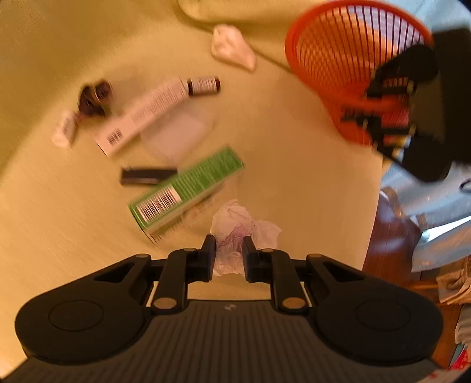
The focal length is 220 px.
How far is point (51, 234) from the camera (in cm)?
18.9
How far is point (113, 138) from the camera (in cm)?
21.9
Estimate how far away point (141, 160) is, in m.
0.245
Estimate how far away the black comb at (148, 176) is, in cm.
24.3
